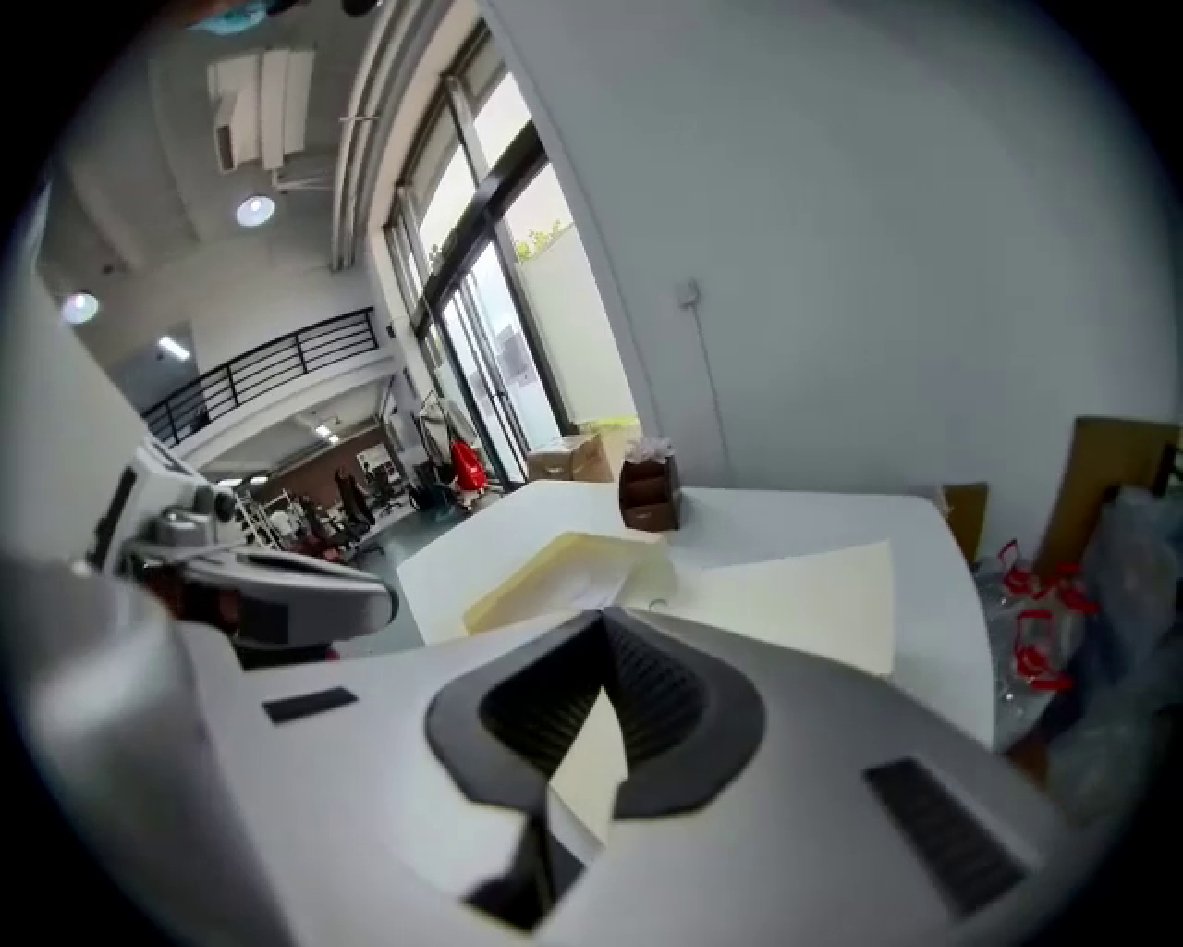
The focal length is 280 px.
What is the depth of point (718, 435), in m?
1.06
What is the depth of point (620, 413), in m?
1.74
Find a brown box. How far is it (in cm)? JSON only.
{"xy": [568, 459], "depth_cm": 157.4}
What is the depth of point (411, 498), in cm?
421.6
